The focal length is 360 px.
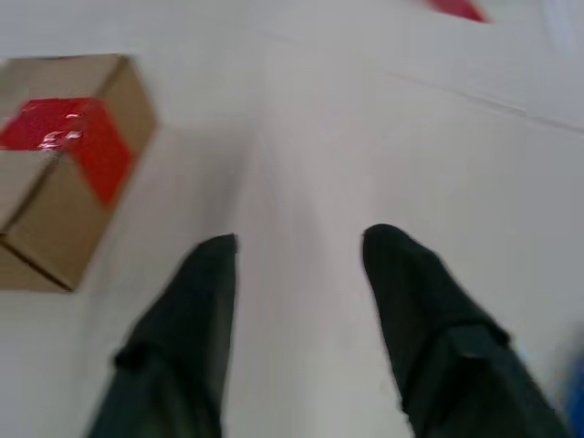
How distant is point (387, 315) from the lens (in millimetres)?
81

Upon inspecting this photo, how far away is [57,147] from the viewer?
181mm

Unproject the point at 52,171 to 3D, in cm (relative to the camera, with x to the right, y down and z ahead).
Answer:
(-11.7, -2.3, 17.6)

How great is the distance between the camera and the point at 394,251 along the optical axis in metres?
0.081

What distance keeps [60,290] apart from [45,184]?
0.061 metres

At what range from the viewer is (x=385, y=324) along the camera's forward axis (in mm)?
82

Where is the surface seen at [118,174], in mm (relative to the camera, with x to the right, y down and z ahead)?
(-108, -27, 226)

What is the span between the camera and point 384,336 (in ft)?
0.274

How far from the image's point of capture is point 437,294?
0.065 m

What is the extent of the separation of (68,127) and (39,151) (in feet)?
0.063

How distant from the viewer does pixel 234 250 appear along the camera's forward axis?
8.9 cm

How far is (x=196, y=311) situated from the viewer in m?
0.064

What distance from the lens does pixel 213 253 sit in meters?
0.082

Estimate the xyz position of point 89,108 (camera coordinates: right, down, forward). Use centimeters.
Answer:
(-11.1, -6.1, 19.8)
